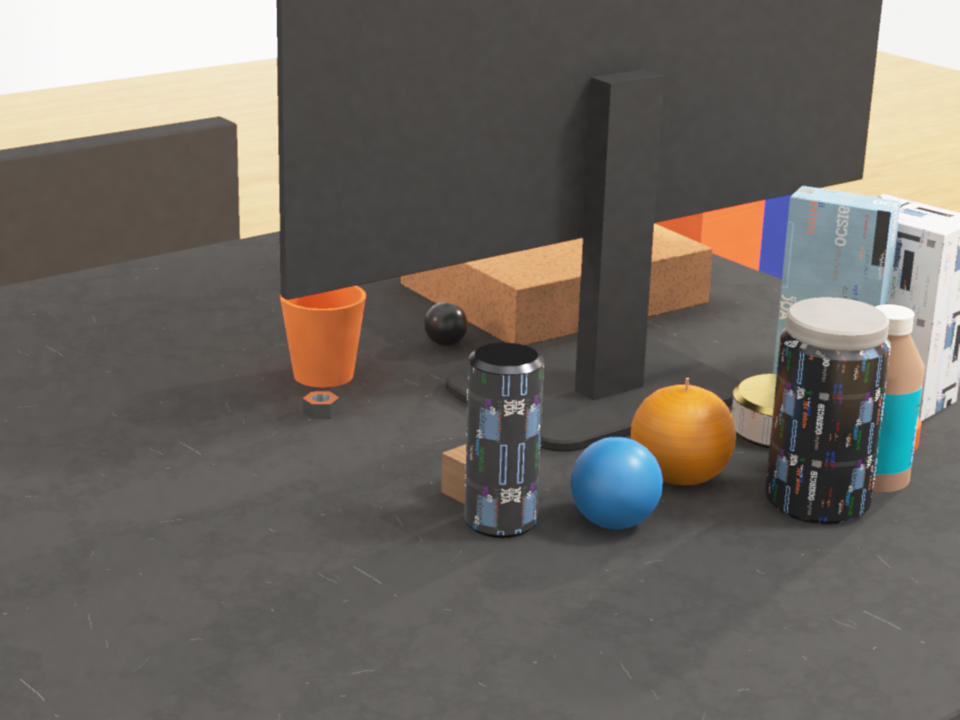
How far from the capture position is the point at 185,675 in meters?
1.098

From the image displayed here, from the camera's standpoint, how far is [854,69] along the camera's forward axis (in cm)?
157.9

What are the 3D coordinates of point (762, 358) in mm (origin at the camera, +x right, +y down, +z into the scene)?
(257, -1, 1608)

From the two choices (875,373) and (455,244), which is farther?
(455,244)

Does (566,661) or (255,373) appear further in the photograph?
(255,373)

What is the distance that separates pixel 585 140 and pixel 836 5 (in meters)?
0.287

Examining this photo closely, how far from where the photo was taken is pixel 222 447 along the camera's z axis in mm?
1404

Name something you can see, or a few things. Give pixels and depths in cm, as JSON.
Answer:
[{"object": "jar", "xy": [827, 410], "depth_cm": 126.9}, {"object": "nut", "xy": [321, 405], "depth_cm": 145.4}]

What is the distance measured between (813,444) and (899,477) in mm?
117

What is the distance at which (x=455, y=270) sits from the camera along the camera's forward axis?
1.674m

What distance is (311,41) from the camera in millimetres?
1242

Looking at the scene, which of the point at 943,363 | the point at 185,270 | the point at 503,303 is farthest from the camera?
the point at 185,270

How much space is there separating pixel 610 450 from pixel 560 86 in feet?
1.002

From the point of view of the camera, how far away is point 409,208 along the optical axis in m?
1.339

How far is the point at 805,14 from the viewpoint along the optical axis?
4.987 ft

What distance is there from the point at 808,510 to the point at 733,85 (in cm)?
39.6

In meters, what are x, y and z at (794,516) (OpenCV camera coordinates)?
(0.233, 0.116, 1.310)

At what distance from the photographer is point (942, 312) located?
145.9 cm
